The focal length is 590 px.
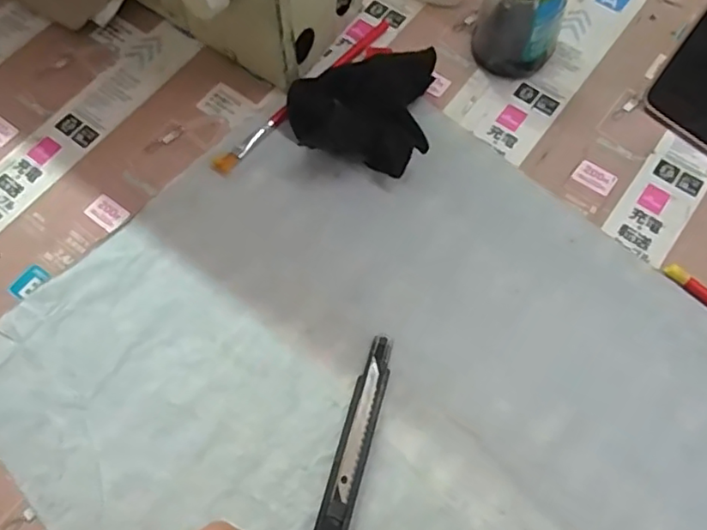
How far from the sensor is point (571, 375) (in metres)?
0.30

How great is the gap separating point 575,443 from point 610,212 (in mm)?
135

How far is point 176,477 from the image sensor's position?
0.28 meters

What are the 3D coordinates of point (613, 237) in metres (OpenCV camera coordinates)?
(0.147, -0.016, 0.332)

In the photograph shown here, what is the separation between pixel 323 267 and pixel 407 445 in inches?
4.12

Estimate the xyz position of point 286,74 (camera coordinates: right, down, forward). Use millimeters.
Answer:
(-40, -114, 353)

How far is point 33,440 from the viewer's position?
0.945 feet

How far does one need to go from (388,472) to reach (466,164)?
180 mm

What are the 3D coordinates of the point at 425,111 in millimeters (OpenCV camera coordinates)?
(44, -95, 365)

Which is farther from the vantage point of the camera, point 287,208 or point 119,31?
point 119,31

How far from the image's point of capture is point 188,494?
0.28m

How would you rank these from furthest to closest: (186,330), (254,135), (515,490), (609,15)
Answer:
(609,15)
(254,135)
(186,330)
(515,490)

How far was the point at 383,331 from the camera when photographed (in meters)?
0.31

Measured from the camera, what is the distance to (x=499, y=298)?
0.31 m

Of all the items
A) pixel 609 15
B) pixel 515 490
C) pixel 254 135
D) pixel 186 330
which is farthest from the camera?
pixel 609 15

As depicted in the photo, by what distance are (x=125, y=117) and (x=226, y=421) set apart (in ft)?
0.67

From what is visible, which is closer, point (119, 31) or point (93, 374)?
point (93, 374)

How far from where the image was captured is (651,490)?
0.918 feet

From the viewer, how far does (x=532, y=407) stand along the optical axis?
11.53 inches

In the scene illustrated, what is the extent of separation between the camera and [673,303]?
1.029 ft

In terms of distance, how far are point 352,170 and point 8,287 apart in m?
0.20

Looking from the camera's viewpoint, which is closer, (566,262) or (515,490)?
(515,490)

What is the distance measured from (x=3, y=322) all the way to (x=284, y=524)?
18.3cm
